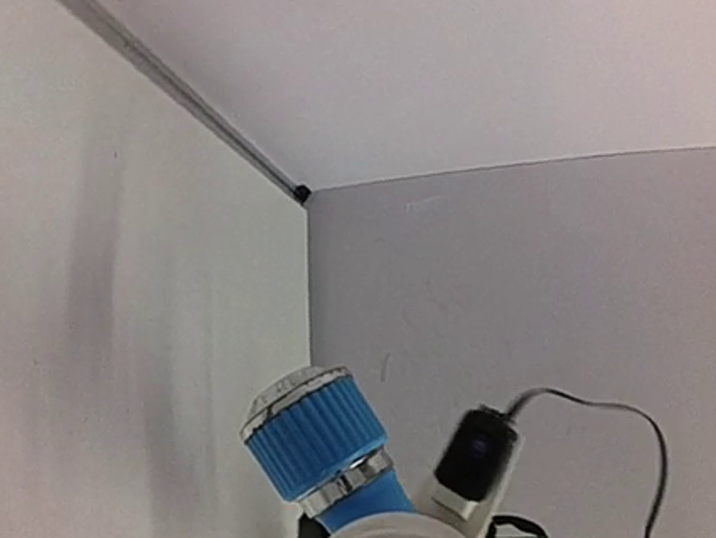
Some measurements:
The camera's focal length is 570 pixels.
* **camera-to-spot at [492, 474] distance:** 322 millimetres
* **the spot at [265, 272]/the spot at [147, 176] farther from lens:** the spot at [265, 272]
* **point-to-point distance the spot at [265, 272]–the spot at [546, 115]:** 438 millimetres
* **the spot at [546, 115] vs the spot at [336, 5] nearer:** the spot at [336, 5]
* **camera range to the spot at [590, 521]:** 731 millimetres
